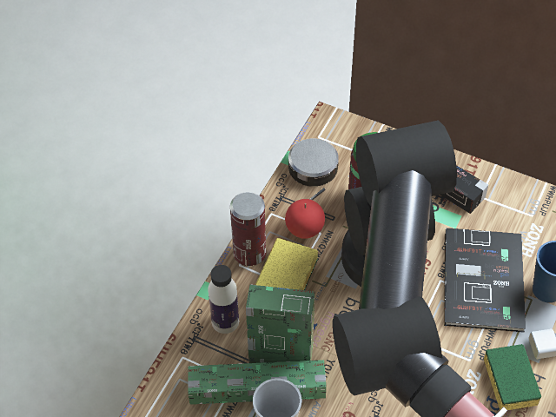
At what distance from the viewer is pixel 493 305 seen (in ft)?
5.353

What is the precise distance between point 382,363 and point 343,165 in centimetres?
59.9

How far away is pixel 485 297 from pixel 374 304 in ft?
1.248

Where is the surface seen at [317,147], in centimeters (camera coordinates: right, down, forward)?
(6.7, -10.4, 179.3)

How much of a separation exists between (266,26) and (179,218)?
711 millimetres

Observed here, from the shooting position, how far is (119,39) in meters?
2.986

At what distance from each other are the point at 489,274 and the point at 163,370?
53.2cm

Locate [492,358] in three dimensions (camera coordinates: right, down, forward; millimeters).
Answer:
(317, 222, 1557)

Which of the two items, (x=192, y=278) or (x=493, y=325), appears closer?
(x=493, y=325)

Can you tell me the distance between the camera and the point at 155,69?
2915 millimetres

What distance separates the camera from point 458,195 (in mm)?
1740

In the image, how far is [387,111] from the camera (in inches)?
83.48

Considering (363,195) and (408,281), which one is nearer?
(408,281)

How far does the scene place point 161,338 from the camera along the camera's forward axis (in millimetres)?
2406

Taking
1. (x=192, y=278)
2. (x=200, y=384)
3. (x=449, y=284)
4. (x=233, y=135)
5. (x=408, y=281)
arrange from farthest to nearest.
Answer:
(x=233, y=135), (x=192, y=278), (x=449, y=284), (x=200, y=384), (x=408, y=281)

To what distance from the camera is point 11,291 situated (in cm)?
248.4

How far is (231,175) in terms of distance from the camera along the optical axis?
8.818 ft
